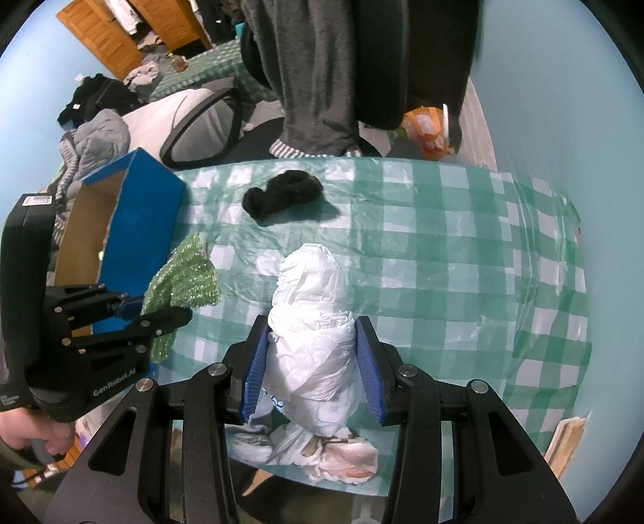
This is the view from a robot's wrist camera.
**Question:** delta depth pixel (x=174, y=369) vs pixel (x=485, y=229), in centimeters? Just the number.
**Answer:** 5.0

**Question:** More than 60 centimetres between the camera and pixel (x=313, y=212)? (Y/N)
**Answer:** N

**Question:** distance camera pixel (x=318, y=88)
Measure in centimeters. Just the number.
**Answer:** 44.7

**Question:** I'm trying to tell which is farther from the camera, pixel (x=217, y=327) or pixel (x=428, y=295).
**Answer:** pixel (x=217, y=327)

**Question:** Range to pixel (x=430, y=354), in centimeters? Just the number.
**Answer:** 20.8

